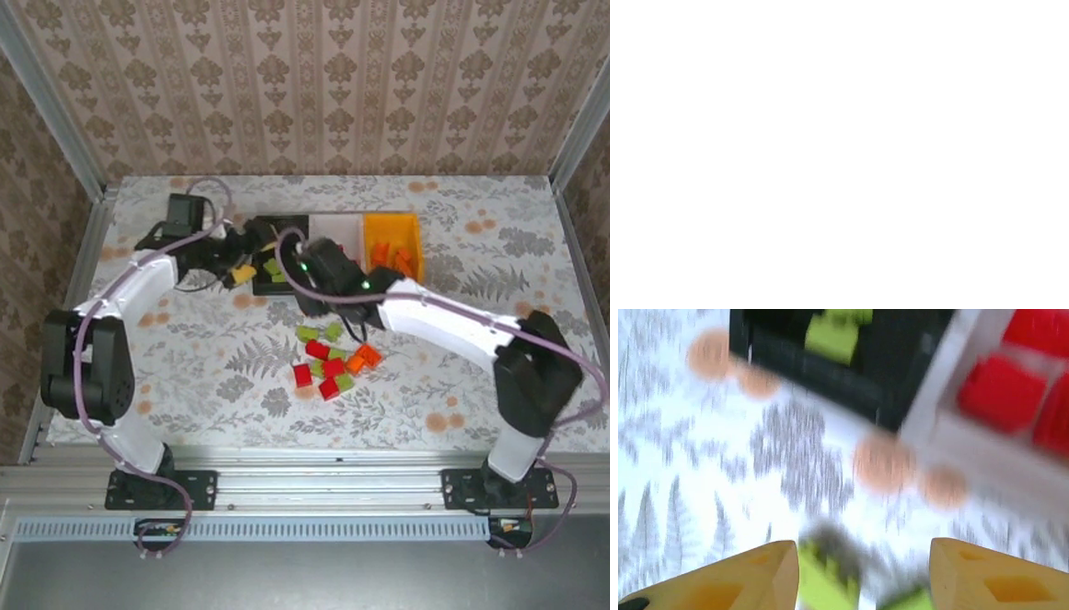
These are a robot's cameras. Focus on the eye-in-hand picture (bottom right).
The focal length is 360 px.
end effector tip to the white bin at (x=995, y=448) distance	5 inches.
